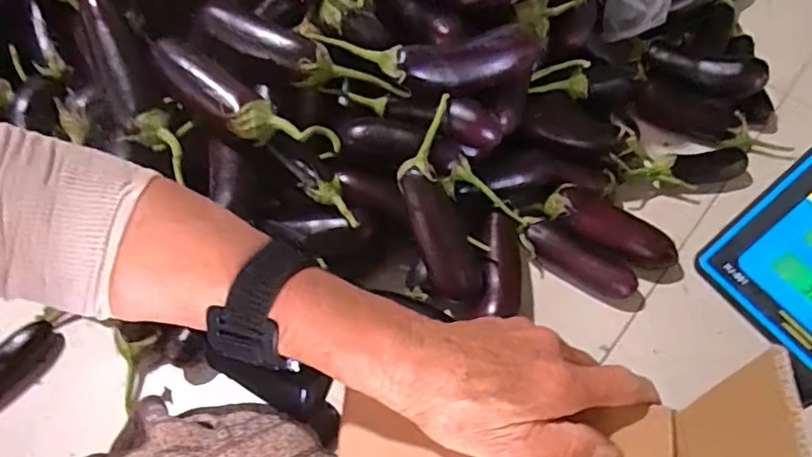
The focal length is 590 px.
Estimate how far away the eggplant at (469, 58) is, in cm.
71.7
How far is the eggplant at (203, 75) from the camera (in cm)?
68.8
